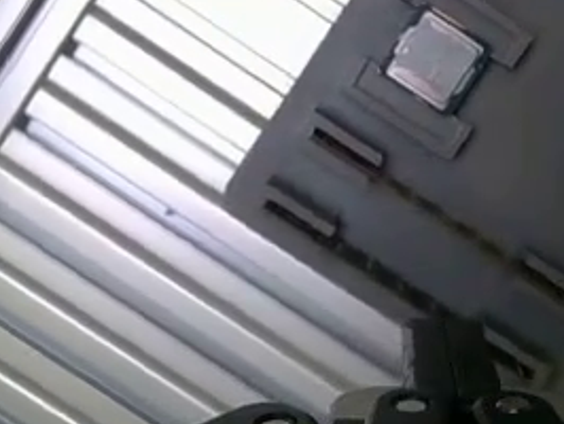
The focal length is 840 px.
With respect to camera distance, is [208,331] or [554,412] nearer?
[554,412]

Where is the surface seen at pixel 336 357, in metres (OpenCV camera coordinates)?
(0.025, 0.065, 0.390)

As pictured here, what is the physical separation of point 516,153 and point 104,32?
0.19 m

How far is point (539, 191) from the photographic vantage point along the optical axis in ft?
1.18

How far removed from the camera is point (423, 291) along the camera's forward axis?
372 millimetres

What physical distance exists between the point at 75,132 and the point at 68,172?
0.02 metres

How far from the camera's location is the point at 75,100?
385 mm

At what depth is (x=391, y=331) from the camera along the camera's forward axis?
15.17 inches

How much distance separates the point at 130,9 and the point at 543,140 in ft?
0.63

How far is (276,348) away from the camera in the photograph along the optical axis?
1.285 ft

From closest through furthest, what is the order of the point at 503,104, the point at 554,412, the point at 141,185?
the point at 554,412 < the point at 503,104 < the point at 141,185

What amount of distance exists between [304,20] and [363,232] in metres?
0.10

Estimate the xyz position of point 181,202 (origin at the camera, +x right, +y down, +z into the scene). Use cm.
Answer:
(-4.4, -0.5, 38.6)

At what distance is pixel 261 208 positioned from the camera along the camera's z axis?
0.35 meters

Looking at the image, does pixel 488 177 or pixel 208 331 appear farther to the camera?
pixel 208 331

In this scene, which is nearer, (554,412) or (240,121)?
(554,412)

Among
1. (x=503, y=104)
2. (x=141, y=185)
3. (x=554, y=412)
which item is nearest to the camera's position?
(x=554, y=412)

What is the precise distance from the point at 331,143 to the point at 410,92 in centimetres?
4.1

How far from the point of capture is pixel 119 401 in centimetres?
40.3

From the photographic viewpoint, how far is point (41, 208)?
39.4 cm

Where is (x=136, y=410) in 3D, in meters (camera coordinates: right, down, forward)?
(-0.065, 0.089, 0.403)

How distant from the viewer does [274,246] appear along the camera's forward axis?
0.39m

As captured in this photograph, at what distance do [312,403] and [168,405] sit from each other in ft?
0.21
